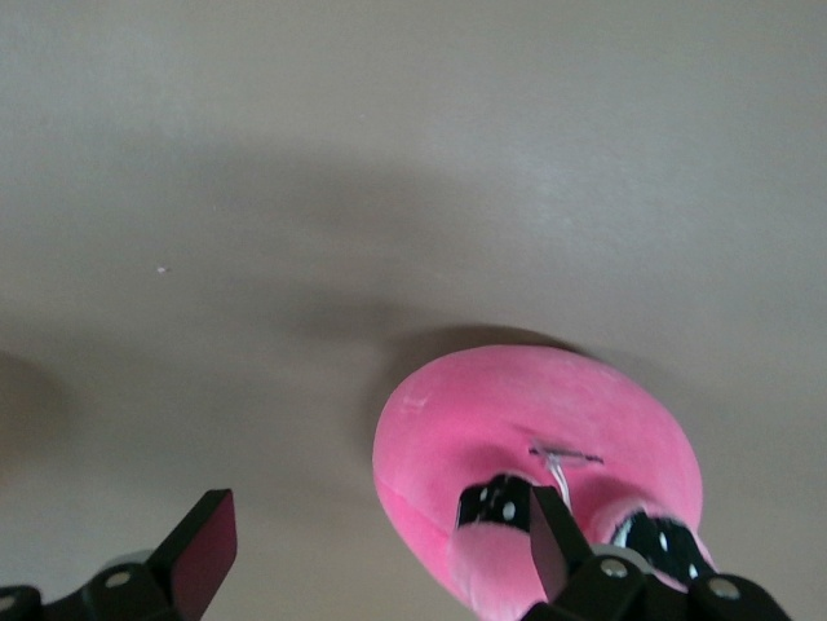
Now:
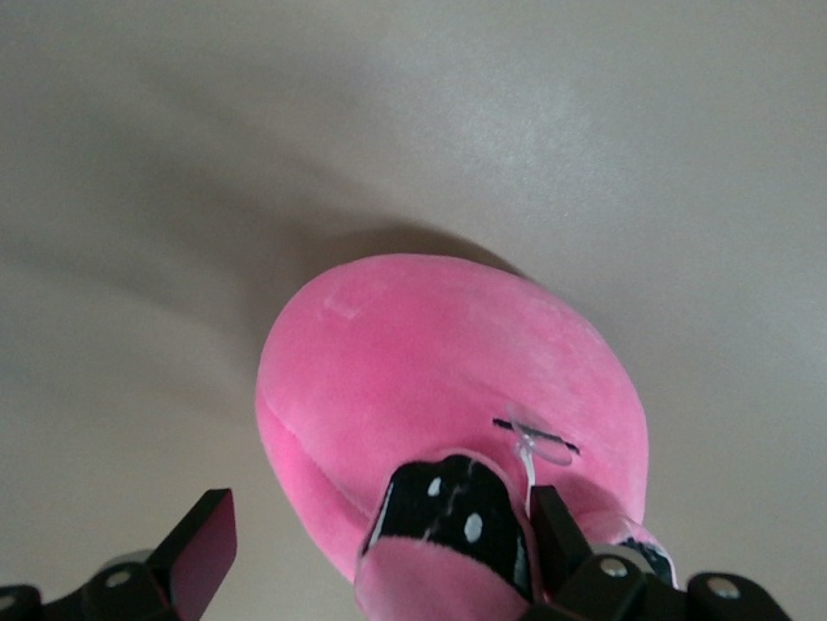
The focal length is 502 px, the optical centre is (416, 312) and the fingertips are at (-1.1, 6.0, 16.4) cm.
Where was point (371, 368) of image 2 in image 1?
[439, 434]
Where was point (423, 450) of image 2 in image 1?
[481, 479]
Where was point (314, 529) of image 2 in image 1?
[429, 562]
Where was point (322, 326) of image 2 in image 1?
[405, 416]
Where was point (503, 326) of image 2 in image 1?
[525, 385]
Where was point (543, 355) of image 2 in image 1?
[562, 398]
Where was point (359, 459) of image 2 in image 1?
[444, 498]
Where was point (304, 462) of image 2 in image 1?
[412, 513]
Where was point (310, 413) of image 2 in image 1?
[407, 476]
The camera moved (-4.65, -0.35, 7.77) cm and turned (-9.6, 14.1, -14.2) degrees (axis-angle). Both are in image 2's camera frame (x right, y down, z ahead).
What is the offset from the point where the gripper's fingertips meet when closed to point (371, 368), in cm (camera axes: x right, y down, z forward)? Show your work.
Match in image 1: (439, 434)
Lens distortion: small
Without the rotation = (439, 434) rotated by (9.6, -14.1, 14.2) degrees = (296, 337)
Disparity in x = 296 − 371 = -75 px
Pixels from centre = 296 − 416 = -120 px
Depth = (focal length × move right − pixels from centre × move ahead) ÷ disparity = (502 × (-4.65) − (-120) × 7.77) ÷ (-75) = (-2334.3 − (-932.4)) ÷ (-75) = -1401.9 ÷ (-75) = 18.7 cm
Right of the camera = (x − centre x) × depth ÷ focal length = (371 − 416) × 18.7 ÷ 502 = -1.7 cm
Down from the camera = (y − centre y) × depth ÷ focal length = (368 − 312) × 18.7 ÷ 502 = 2.1 cm
Offset = (right, down, depth) − fingertips = (-1.7, 2.1, 18.7) − (-1.1, 6.0, 16.4) = (-0.6, -3.9, 2.3) cm
Is that point where the fingertips would close? no
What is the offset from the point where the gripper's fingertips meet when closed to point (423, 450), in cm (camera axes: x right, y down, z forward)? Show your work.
Match in image 1: (481, 479)
Lens distortion: small
Without the rotation = (481, 479) rotated by (9.6, -14.1, 14.2) degrees = (326, 386)
Disparity in x = 326 − 423 = -97 px
Pixels from centre = 326 − 416 = -90 px
Depth = (focal length × move right − pixels from centre × move ahead) ÷ disparity = (502 × (-4.65) − (-90) × 7.77) ÷ (-97) = (-2334.3 − (-699.3)) ÷ (-97) = -1635 ÷ (-97) = 16.9 cm
Right of the camera = (x − centre x) × depth ÷ focal length = (423 − 416) × 16.9 ÷ 502 = 0.2 cm
Down from the camera = (y − centre y) × depth ÷ focal length = (450 − 312) × 16.9 ÷ 502 = 4.6 cm
Offset = (right, down, depth) − fingertips = (0.2, 4.6, 16.9) − (-1.1, 6.0, 16.4) = (1.3, -1.4, 0.5) cm
Is that point where the fingertips would close? maybe
